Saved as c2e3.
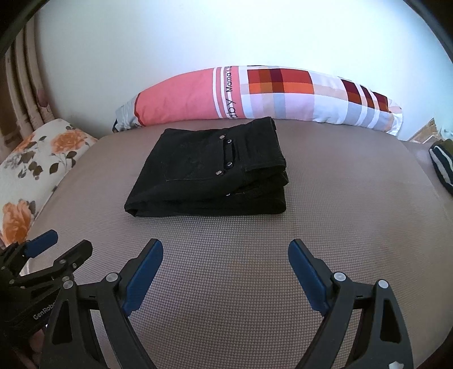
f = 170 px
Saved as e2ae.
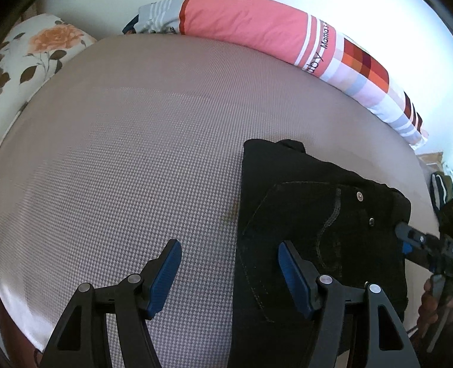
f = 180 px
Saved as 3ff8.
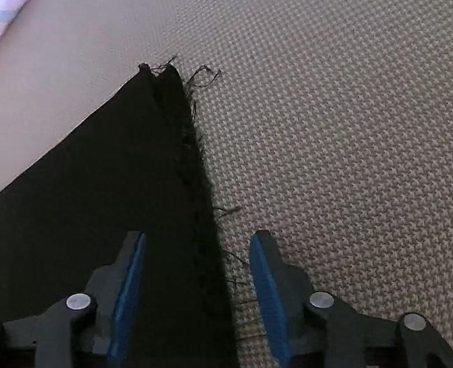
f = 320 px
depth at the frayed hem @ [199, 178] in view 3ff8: 0.147 meters
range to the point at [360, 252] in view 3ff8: 0.108 meters
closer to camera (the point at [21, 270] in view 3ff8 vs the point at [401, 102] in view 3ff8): The point at [401, 102] in view 3ff8
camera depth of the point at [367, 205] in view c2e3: 0.223 meters
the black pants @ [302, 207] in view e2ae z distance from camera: 0.147 meters
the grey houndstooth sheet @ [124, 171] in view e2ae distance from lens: 0.161 meters
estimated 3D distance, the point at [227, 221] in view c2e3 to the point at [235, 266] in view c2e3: 0.068 meters
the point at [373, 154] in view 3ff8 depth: 0.111 meters
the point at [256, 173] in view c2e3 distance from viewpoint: 0.226 meters
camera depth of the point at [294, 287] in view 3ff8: 0.086 meters
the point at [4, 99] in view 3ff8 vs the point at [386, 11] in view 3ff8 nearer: The point at [386, 11] in view 3ff8
